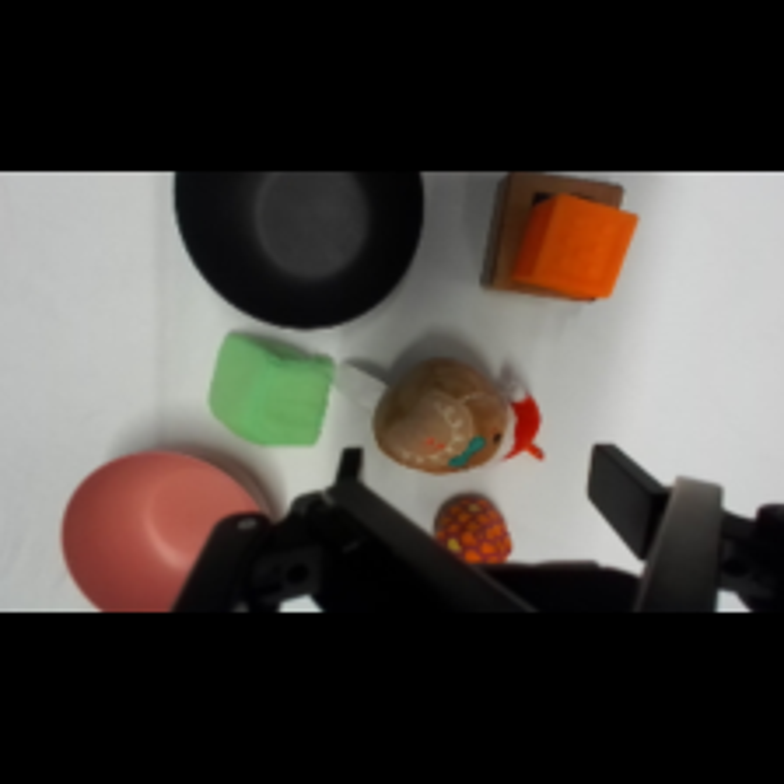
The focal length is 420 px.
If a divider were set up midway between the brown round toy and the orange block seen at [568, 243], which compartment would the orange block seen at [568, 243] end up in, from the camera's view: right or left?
right
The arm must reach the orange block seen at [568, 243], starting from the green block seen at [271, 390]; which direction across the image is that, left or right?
right
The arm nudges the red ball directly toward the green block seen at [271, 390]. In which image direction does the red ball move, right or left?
left
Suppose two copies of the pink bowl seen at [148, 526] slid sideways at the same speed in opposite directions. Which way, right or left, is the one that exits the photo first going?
left
